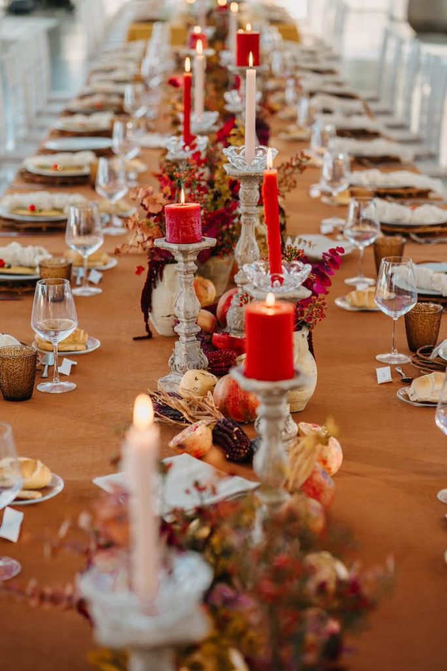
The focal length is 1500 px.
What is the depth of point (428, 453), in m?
2.47
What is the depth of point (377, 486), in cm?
234.8
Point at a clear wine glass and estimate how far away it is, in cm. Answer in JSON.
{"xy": [53, 324], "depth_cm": 268.6}
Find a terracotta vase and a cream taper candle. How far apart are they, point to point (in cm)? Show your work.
Terracotta vase: pixel (306, 369), depth ≈ 256.1 cm
Cream taper candle: pixel (144, 498), depth ≈ 153.0 cm
Difference across the image ≈ 24.8 cm
Depth difference = 256.1 − 153.0 = 103.1 cm
Distance = √(difference across the image² + depth difference²) = √(24.8² + 103.1²) = 106.0 cm
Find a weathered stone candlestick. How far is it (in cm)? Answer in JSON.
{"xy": [247, 223], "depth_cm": 287.2}
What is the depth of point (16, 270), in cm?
337.0
